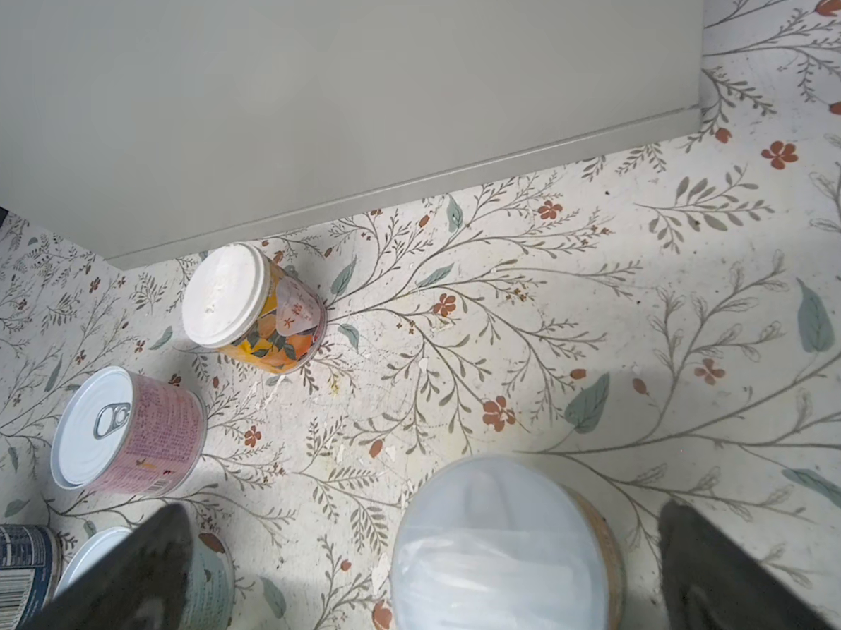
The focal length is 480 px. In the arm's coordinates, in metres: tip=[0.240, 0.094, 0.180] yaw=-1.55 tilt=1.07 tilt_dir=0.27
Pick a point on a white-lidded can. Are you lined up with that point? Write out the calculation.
White-lidded can: pixel (500, 573)
Spot straight below the gripper: (526, 545)
Offset right in the image ≈ -0.010 m
Offset up in the image ≈ -0.008 m
Image right, in the arm's axes = (cos(yaw), sin(yaw)) = (cos(-1.55), sin(-1.55)) = (0.021, -1.000)
Image up, in the arm's axes = (-sin(yaw), cos(yaw)) = (1.000, 0.021)
Move = offset right × image right + offset up × image up = -0.010 × (0.021, -1.000) + (-0.008) × (1.000, 0.021) = (-0.008, 0.010) m
Target = tip + move = (0.240, 0.094) + (-0.008, 0.010) = (0.232, 0.104) m
Length of the move = √((-0.008)² + 0.010²) = 0.013 m
Lined up (within 0.02 m)? 0.013 < 0.02, so yes
